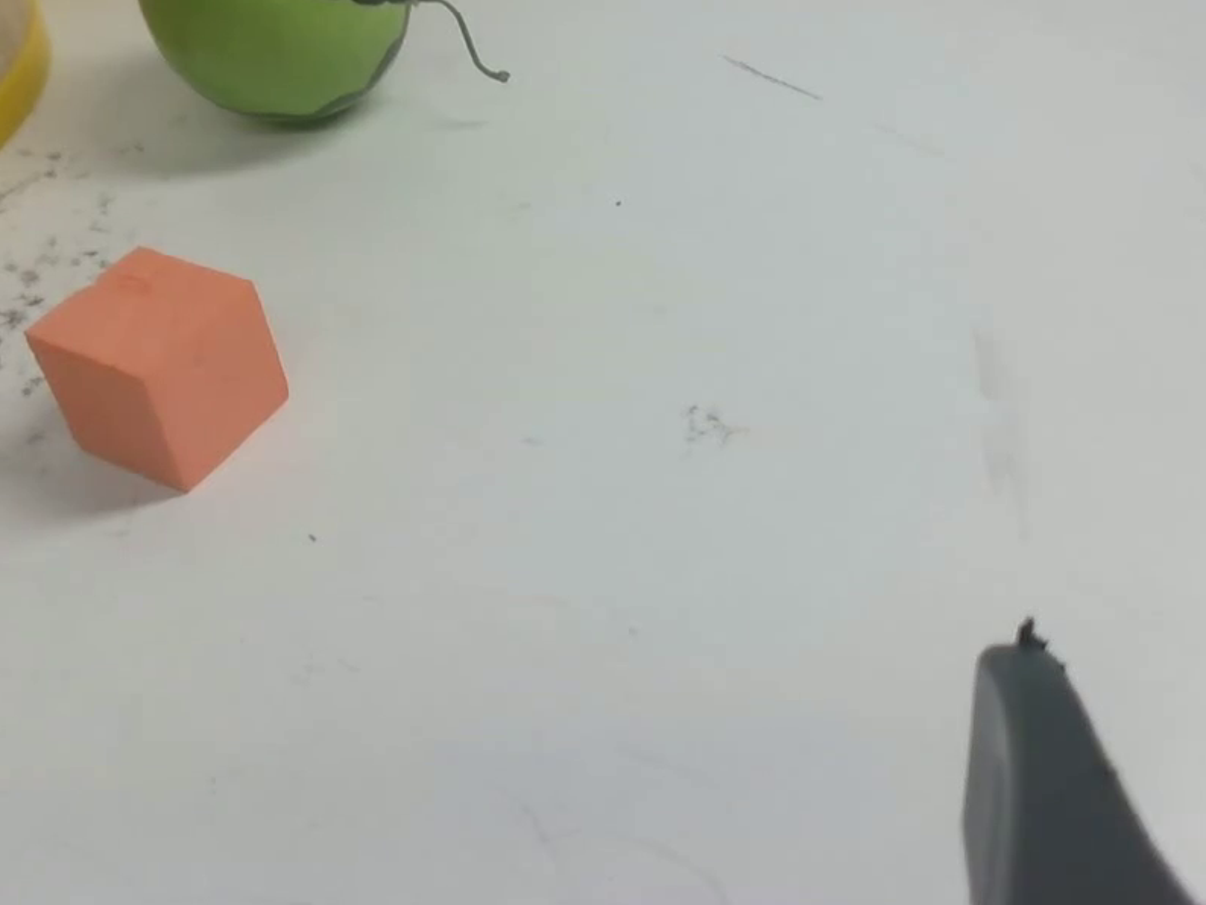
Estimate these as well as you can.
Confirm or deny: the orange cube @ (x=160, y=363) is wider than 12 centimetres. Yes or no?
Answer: no
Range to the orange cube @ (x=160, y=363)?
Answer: 0.291 metres
